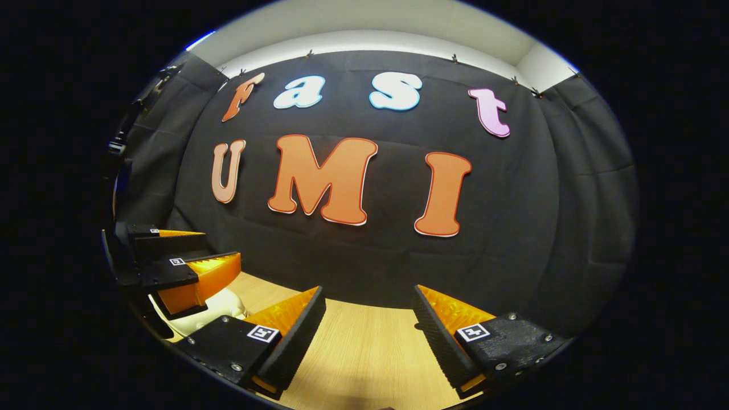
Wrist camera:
Q1. Give me the range from the camera to the spot at pixel [353, 277]. I need it in inches. Leave out the unit.
A1. 23.6

Q2. Give me the range from the camera to the spot at pixel [339, 303]. I need it in inches. Leave out the unit.
A2. 24.1

Q3. Give me the range from the camera to the spot at pixel [244, 297]. I need it in inches. Leave out the unit.
A3. 19.2

Q4. Give me the range from the camera to the spot at pixel [404, 185]. I need it in inches. Leave out the unit.
A4. 21.7

Q5. Give me the range from the camera to the spot at pixel [455, 91]. I need it in inches. Leave out the unit.
A5. 20.0

